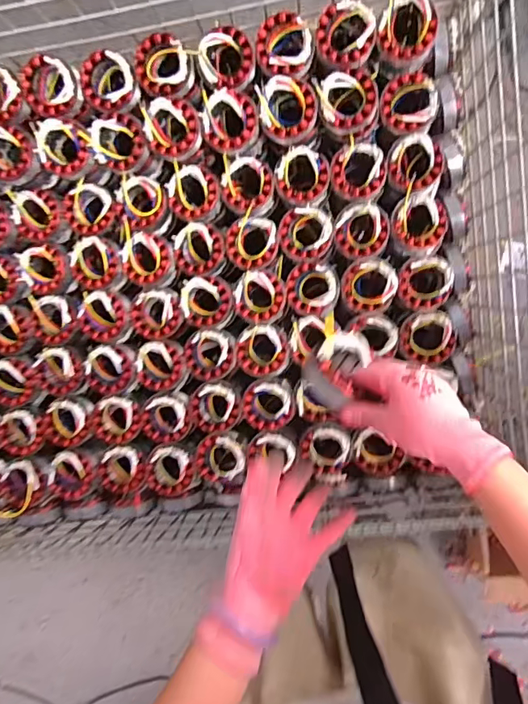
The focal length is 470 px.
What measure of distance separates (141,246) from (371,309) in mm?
399

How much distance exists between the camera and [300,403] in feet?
2.552

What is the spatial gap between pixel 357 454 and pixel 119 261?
51.3cm

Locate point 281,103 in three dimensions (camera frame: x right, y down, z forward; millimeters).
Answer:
(27, -392, 747)

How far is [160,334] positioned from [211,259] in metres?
0.157

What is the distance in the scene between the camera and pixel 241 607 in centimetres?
37.4

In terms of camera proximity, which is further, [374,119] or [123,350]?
[123,350]

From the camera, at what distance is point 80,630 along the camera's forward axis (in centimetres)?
133.9

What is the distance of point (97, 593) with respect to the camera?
1326 mm

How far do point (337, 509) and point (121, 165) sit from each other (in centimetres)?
68.0

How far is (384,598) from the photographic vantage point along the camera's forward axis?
0.684 meters

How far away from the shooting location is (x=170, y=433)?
822 millimetres

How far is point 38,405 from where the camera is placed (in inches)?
33.68

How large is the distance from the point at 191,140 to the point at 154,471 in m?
0.545

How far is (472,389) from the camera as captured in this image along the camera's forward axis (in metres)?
0.817

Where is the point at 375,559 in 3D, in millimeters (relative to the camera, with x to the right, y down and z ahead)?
(181, 335, 766)

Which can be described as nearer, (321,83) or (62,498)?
(321,83)

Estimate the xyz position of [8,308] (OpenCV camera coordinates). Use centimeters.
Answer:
(-43.9, -7.6, 81.3)

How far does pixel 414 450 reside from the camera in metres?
0.400

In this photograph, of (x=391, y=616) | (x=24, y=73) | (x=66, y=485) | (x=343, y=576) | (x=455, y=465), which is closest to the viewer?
(x=455, y=465)

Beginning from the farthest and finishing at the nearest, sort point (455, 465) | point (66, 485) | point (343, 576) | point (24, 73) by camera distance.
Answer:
point (66, 485), point (24, 73), point (343, 576), point (455, 465)

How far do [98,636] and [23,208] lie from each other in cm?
117.2

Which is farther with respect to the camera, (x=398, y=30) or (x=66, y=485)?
(x=66, y=485)
